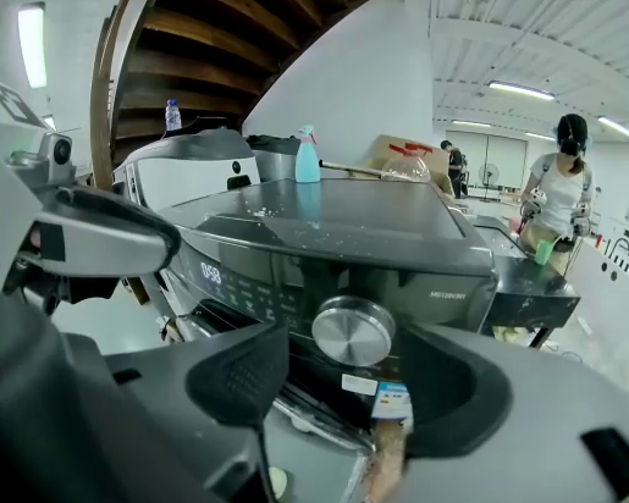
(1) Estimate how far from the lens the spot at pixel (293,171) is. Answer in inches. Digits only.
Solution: 48.4
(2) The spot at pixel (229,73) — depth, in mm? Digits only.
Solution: 1047
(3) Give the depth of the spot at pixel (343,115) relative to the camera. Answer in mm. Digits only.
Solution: 1257
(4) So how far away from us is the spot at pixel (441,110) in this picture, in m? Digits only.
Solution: 3.533
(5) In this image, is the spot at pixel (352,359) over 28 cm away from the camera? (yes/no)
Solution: no
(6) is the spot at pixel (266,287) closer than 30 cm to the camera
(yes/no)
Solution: yes
